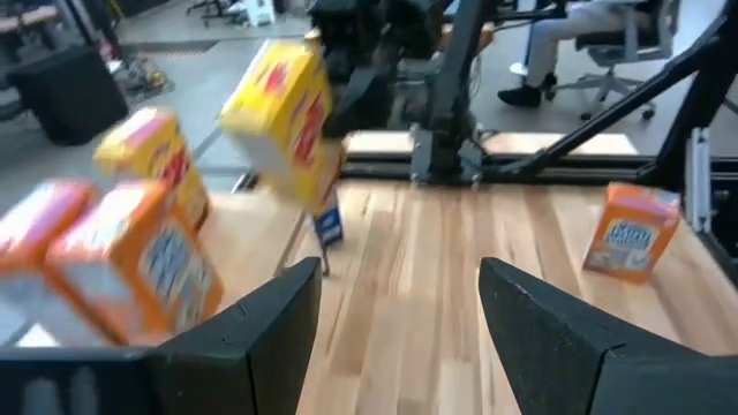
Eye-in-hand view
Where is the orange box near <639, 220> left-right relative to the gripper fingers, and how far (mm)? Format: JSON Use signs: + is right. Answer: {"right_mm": 300}
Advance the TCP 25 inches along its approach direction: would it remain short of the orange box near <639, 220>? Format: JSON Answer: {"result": false}
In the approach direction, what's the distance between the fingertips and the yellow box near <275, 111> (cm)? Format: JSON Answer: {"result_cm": 14.7}
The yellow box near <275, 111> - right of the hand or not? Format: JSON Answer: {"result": false}
